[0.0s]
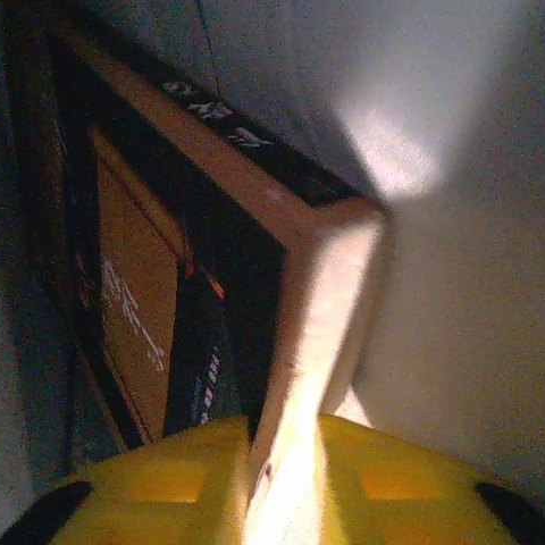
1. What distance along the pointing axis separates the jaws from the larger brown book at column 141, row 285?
0.039m
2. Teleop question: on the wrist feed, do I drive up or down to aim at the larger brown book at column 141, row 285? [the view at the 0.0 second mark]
up
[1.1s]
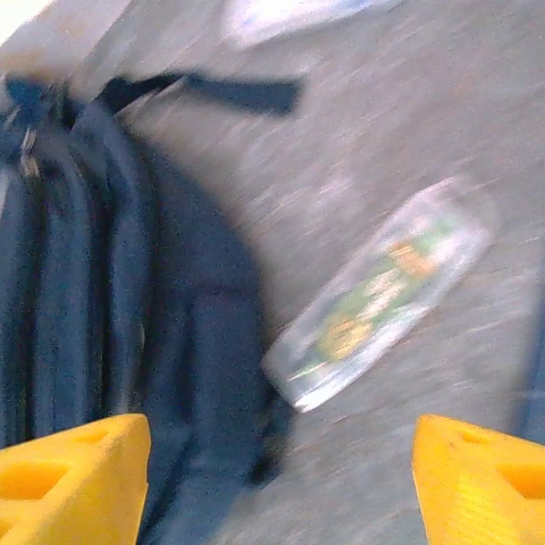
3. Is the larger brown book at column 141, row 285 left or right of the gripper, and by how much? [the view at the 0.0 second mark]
left 0.039m
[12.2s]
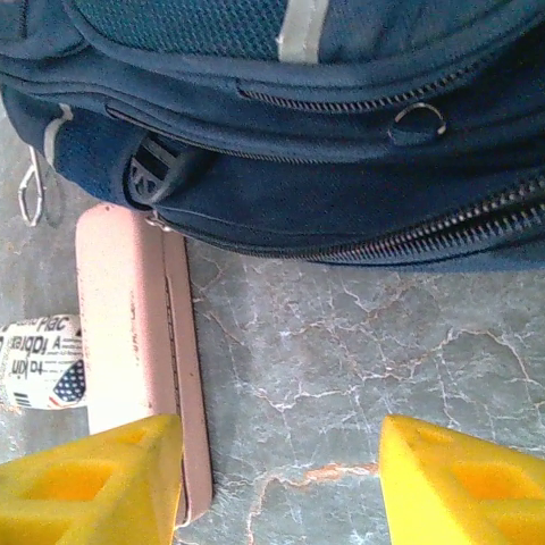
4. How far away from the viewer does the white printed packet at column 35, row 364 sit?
0.276m
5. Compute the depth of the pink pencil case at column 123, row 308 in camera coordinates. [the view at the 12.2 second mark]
0.215m
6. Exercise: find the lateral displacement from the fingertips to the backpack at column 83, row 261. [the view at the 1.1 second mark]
left 0.111m
